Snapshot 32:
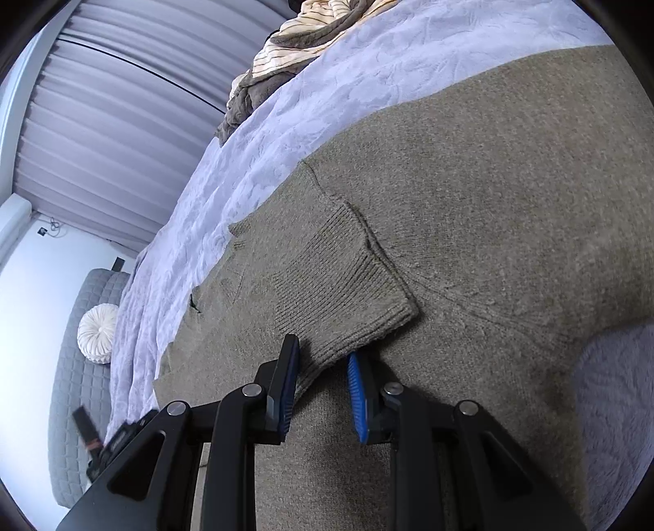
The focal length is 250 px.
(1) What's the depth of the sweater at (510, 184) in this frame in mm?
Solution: Approximately 69 millimeters.
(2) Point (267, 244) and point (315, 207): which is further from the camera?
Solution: Point (267, 244).
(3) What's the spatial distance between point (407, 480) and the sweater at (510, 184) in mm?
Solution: Approximately 101 millimeters.
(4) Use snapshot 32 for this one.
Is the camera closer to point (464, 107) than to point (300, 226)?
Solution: Yep.
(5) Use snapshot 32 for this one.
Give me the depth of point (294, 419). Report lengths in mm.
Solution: Approximately 115 millimeters.
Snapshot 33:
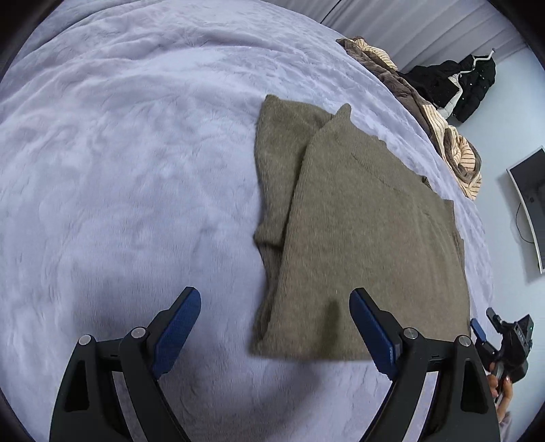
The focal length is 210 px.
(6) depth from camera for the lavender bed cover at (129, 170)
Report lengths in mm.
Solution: Approximately 116 millimeters.
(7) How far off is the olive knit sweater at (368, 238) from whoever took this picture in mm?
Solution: Approximately 181 millimeters.
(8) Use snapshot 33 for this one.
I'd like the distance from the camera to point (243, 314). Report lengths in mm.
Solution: Approximately 120 millimeters.
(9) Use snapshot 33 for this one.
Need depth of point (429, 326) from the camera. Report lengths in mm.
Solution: Approximately 181 millimeters.
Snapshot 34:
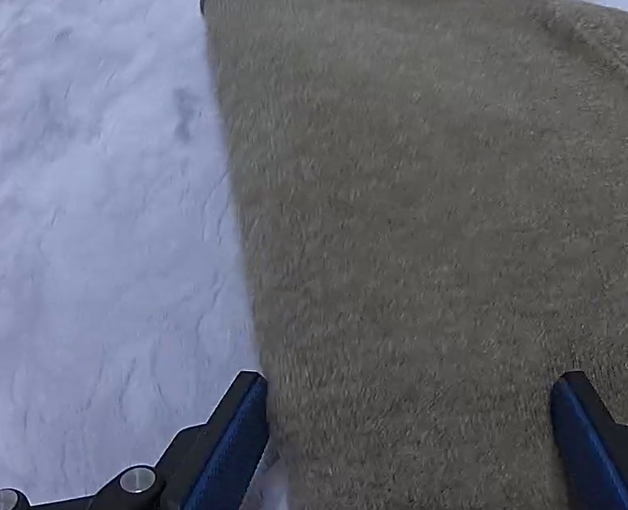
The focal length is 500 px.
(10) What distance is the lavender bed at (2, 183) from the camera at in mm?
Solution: Approximately 198 millimeters.
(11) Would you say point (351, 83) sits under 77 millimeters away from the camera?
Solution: Nope.
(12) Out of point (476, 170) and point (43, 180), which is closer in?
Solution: Point (476, 170).
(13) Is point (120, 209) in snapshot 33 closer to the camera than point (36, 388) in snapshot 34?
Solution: Yep.
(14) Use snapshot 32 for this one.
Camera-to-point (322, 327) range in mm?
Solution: Approximately 117 millimeters.
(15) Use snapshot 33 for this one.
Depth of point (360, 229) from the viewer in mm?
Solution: Approximately 180 millimeters.
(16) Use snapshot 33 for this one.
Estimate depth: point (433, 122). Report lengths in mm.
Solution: Approximately 450 millimeters.
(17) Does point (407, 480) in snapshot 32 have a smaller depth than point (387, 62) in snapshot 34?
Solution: Yep.
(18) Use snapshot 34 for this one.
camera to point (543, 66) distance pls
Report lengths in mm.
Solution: Approximately 162 millimeters.
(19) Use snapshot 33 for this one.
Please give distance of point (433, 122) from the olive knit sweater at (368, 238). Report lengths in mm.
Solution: Approximately 602 millimeters.
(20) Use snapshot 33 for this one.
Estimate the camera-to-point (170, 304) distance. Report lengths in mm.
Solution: Approximately 103 millimeters.
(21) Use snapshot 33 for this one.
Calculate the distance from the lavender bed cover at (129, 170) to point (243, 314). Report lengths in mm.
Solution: Approximately 124 millimeters.
